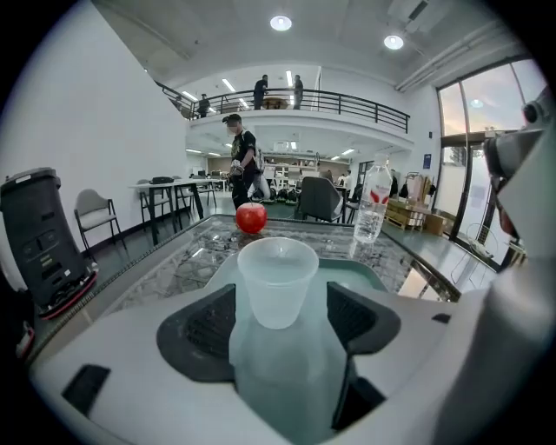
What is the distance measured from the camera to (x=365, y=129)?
299.3 centimetres

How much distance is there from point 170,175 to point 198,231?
2.744 meters

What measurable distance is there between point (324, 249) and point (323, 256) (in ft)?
0.107

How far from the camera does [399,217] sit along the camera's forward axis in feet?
8.582

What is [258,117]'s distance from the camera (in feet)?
10.555

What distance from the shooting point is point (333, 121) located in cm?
303.0

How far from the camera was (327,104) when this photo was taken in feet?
10.285

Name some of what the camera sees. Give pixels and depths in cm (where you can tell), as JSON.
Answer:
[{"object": "clear plastic cup", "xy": [276, 279]}, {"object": "pale green tray", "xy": [367, 275], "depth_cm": 19.0}, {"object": "water bottle", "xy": [371, 204]}, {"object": "red apple", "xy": [251, 217], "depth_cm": 30.2}]

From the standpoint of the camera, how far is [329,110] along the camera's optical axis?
3221 mm

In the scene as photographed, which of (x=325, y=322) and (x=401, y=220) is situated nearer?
(x=325, y=322)

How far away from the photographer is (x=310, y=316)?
13.3 centimetres

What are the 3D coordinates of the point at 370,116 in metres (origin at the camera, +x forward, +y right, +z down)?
(2.958, 2.859, -3.314)

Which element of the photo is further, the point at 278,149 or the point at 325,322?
the point at 278,149

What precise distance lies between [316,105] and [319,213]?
13.656ft

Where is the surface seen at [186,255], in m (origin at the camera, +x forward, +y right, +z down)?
(0.228, -0.189, 0.067)

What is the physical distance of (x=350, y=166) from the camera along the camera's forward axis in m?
5.637

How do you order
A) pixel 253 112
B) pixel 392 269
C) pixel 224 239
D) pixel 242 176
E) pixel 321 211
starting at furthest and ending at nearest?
pixel 253 112 → pixel 242 176 → pixel 321 211 → pixel 224 239 → pixel 392 269

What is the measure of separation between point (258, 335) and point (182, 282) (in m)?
0.142
